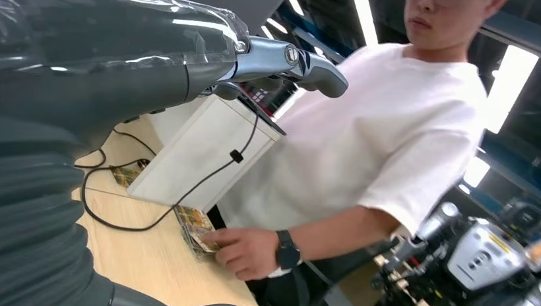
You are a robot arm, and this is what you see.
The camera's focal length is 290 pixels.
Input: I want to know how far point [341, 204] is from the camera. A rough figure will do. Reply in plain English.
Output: The range from the camera to point [341, 204] is 0.63 m.
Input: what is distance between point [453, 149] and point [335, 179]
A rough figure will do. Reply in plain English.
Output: distance from point [453, 149] to point [335, 179] is roughly 0.23 m
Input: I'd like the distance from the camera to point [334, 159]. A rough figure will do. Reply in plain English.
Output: Point [334, 159] appears at a camera distance of 0.63 m.
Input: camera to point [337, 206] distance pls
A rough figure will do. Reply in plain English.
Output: The depth at point [337, 206] is 0.64 m.
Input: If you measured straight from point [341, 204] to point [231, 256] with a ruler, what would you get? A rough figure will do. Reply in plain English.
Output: A straight line from point [341, 204] to point [231, 256] would be 0.27 m long.
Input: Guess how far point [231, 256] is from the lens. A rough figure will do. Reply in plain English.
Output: Point [231, 256] lies at roughly 0.49 m from the camera.
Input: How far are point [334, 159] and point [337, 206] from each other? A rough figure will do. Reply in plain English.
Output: The estimated distance from point [337, 206] to point [334, 159] is 0.10 m.
